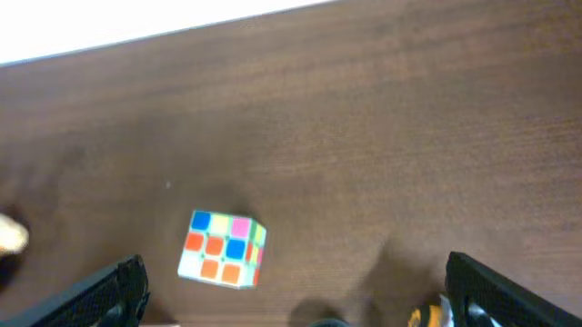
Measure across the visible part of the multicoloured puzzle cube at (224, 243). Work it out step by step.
Physical span ≈ 5.6 cm
Edges: (216, 283), (230, 215)
Apparent span = √((230 - 216)² + (283 - 215)²) = 69 px
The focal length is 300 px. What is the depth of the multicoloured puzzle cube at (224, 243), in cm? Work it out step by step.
Depth = focal length × physical span / apparent span = 300 × 5.6 / 69 = 24.3 cm
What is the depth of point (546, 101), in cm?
30.9
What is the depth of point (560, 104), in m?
0.306
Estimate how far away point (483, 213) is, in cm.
27.9
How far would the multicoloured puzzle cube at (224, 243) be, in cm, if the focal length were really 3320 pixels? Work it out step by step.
Depth = focal length × physical span / apparent span = 3320 × 5.6 / 69 = 269.4 cm
